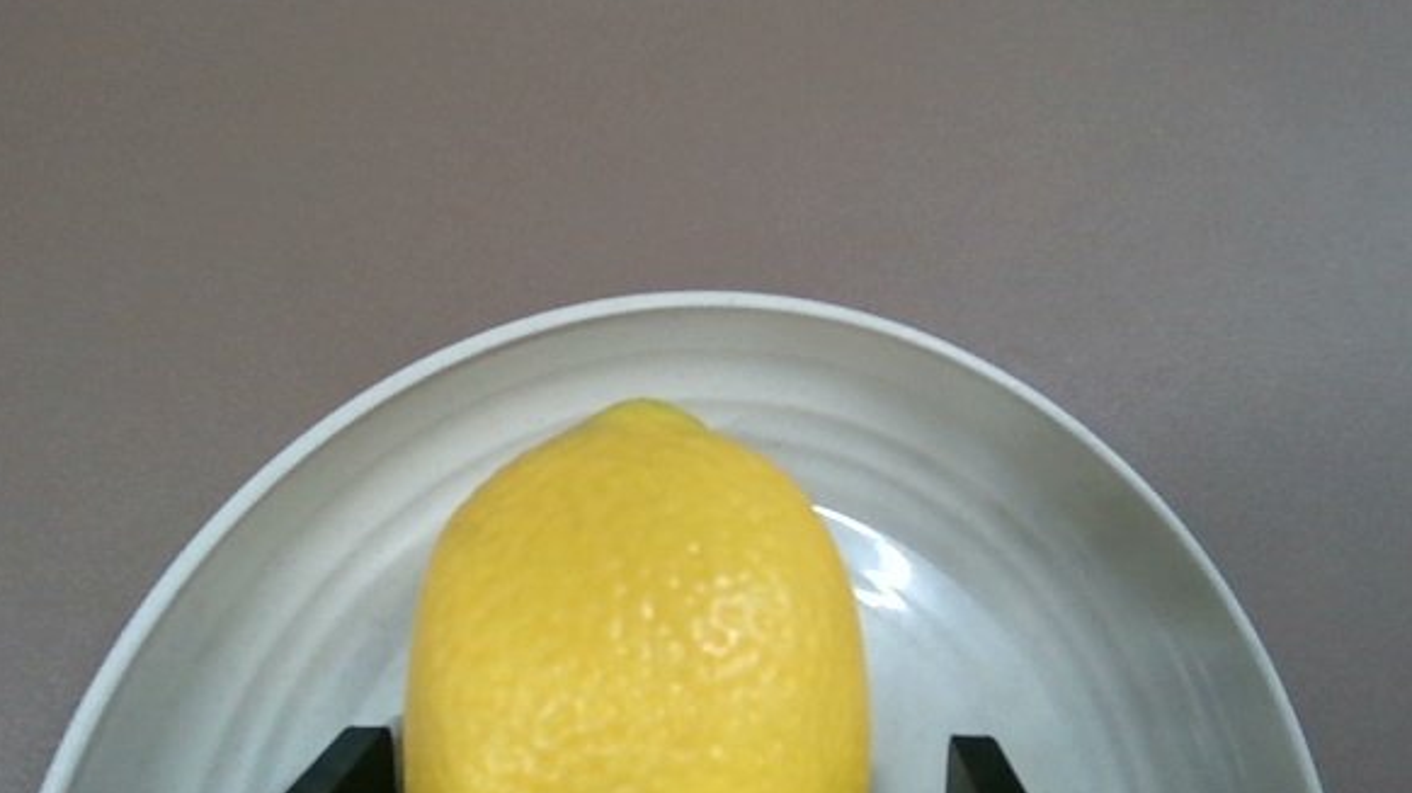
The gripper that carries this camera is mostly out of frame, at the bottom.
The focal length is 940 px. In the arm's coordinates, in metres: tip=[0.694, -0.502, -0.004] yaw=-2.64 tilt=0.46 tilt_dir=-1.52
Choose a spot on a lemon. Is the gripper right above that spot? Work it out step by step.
Lemon: pixel (639, 685)
Spot straight below the gripper: (671, 780)
Offset right in the image ≈ -0.013 m
Offset up in the image ≈ 0.013 m
Image right, in the arm's axes = (cos(yaw), sin(yaw)) = (cos(-2.64), sin(-2.64)) = (-0.877, -0.481)
Image up, in the arm's axes = (-sin(yaw), cos(yaw)) = (0.481, -0.877)
Move = offset right × image right + offset up × image up = -0.013 × (-0.877, -0.481) + 0.013 × (0.481, -0.877) = (0.018, -0.005) m
Target = tip + move = (0.694, -0.502) + (0.018, -0.005) = (0.712, -0.507) m
Distance to move = √(0.018² + (-0.005)²) = 0.019 m
Lined up (within 0.02 m)? 0.019 < 0.02, so yes
